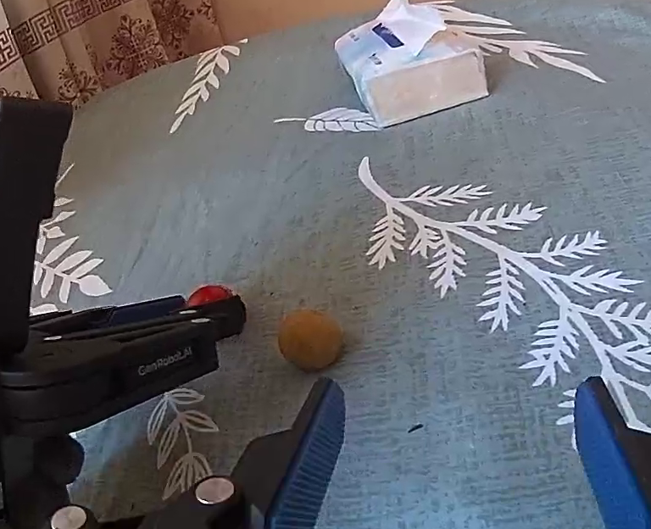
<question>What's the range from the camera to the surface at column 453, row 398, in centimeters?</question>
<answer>Looks like 19.8 centimeters.</answer>
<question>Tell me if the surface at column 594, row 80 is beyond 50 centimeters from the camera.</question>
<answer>no</answer>
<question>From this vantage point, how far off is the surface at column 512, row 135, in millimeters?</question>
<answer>It's about 327 millimeters away.</answer>
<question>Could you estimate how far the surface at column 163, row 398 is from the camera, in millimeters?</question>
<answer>It's about 250 millimeters away.</answer>
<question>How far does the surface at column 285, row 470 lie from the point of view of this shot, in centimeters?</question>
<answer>8.9 centimeters from the camera.</answer>
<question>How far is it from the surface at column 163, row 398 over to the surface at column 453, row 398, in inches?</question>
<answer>About 5.7 inches apart.</answer>
